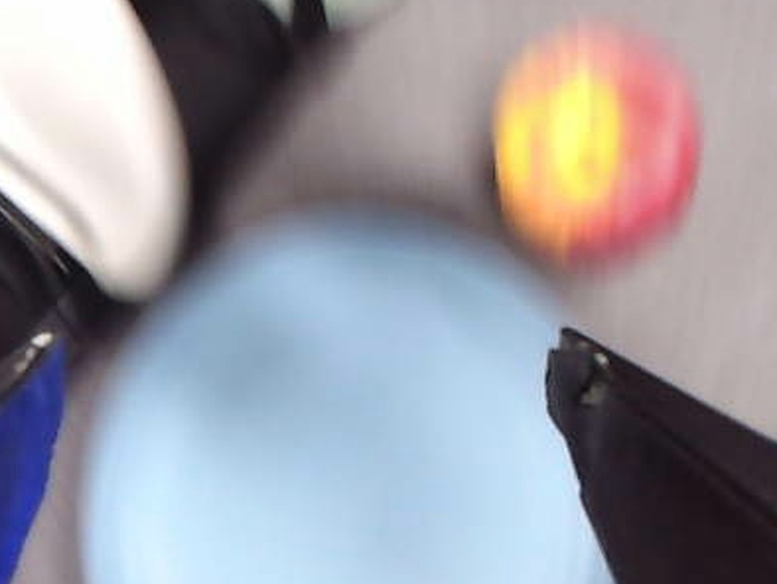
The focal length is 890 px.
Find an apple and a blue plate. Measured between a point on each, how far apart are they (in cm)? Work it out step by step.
Apple: at (594, 143), depth: about 27.6 cm
Blue plate: at (334, 478), depth: about 32.7 cm
Difference in the image plane: about 14.4 cm
Depth difference = 32.7 - 27.6 = 5.1 cm
Total distance = sqrt(difference in the image plane^2 + depth difference^2) = sqrt(14.4^2 + 5.1^2) = 15.3 cm
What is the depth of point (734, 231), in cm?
33.3
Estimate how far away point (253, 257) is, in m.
0.377
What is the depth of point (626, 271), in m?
0.334
